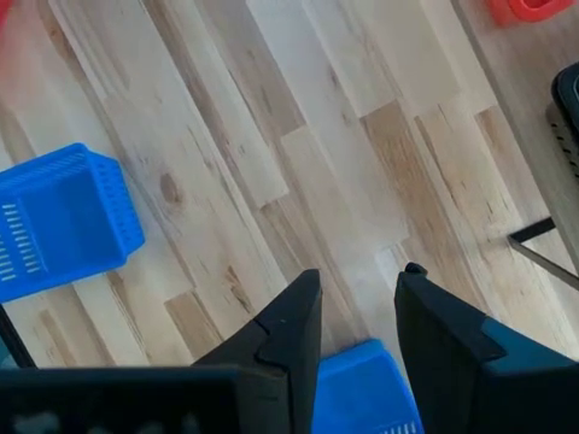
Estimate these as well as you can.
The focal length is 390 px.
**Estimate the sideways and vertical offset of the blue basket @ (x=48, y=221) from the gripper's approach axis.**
left 30.3 centimetres, then down 9.2 centimetres

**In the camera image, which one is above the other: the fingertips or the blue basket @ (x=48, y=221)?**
the blue basket @ (x=48, y=221)

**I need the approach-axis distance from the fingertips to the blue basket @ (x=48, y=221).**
28.9 centimetres

